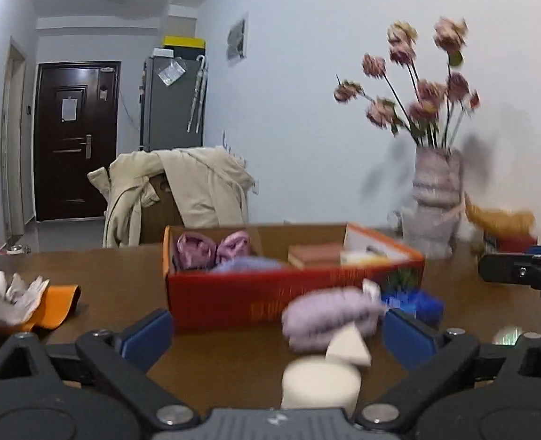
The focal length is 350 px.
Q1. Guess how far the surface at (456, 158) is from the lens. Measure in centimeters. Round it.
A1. about 81 centimeters

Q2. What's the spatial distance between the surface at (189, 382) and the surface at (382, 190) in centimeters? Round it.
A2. about 103 centimeters

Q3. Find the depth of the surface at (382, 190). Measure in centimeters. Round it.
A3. about 117 centimeters

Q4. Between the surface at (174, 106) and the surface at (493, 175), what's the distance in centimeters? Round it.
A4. about 278 centimeters

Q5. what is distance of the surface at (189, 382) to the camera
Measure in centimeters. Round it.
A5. about 28 centimeters

